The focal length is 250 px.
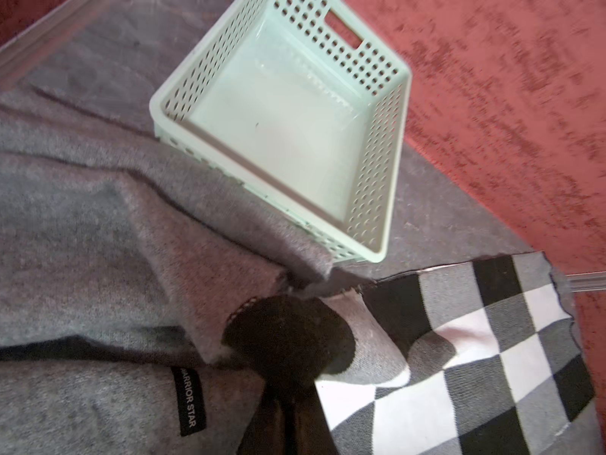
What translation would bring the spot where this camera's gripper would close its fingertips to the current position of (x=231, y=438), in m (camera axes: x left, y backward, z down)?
(0.050, -0.100, 0.104)

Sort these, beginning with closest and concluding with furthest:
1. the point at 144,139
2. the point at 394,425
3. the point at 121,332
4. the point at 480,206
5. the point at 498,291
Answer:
the point at 121,332 < the point at 144,139 < the point at 394,425 < the point at 498,291 < the point at 480,206

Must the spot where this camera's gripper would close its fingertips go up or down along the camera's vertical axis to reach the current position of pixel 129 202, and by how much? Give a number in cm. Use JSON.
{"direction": "up", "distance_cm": 6.6}

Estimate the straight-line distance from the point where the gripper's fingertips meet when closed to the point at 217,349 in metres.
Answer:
0.10

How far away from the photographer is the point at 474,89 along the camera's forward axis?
0.43 metres

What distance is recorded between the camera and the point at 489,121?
46.8 centimetres

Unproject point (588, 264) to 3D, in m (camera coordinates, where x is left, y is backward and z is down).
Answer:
(-0.743, -0.711, 0.091)

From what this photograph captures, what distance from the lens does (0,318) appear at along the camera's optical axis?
0.457ft

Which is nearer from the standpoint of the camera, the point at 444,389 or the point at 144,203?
the point at 144,203

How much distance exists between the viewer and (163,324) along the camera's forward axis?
7.17 inches

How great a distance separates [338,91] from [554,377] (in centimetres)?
68.1

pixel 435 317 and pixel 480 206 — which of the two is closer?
pixel 435 317

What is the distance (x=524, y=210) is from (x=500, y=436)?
44.4 centimetres

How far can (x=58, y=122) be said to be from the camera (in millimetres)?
189

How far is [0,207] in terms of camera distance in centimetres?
16.7

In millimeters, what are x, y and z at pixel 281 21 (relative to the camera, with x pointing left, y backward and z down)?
(35, -403, -308)

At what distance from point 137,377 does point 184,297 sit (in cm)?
6.8

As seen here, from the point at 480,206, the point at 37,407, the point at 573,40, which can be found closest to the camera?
the point at 37,407

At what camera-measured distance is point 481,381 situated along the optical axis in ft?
1.39

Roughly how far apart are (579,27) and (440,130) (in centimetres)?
19.8

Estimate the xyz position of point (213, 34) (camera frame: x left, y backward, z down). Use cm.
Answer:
(8.7, -24.0, -17.4)

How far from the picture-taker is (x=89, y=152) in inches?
7.14

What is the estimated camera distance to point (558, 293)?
678mm

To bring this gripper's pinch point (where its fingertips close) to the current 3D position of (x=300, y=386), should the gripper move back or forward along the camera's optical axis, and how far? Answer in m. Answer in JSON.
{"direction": "back", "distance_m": 0.020}

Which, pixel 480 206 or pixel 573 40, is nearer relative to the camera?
pixel 573 40

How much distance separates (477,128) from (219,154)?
0.49 metres

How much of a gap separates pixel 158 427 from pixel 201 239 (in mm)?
127
